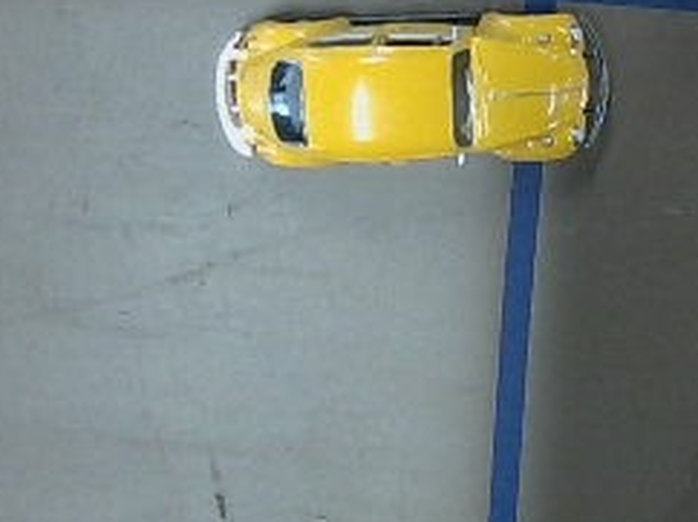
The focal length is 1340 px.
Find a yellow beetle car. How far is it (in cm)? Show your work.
Pixel: (330, 90)
Edges: (410, 17), (414, 159)
Size in the image = √((414 − 410)² + (159 − 17)²) = 142 px
Physical size ≈ 4.7 cm
Depth = focal length × physical size / size in the image = 1340 × 4.7 / 142 = 44.4 cm
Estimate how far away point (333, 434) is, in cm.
47.8
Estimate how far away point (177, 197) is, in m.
0.460
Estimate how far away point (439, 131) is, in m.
0.414
